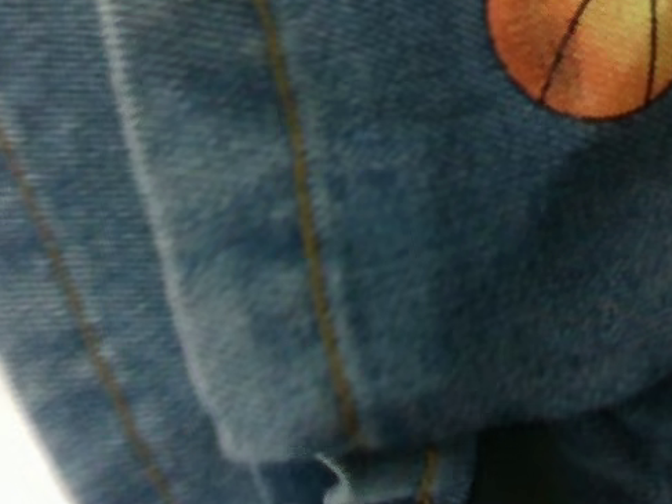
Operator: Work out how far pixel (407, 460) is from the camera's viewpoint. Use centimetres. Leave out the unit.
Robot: 11
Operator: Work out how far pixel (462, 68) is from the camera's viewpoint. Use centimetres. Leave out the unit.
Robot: 10
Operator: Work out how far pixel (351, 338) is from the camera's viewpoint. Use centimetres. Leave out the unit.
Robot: 11
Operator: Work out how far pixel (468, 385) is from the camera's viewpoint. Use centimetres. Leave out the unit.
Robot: 11
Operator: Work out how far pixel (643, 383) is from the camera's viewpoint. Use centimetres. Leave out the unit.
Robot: 10
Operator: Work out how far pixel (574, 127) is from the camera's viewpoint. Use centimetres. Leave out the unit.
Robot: 10
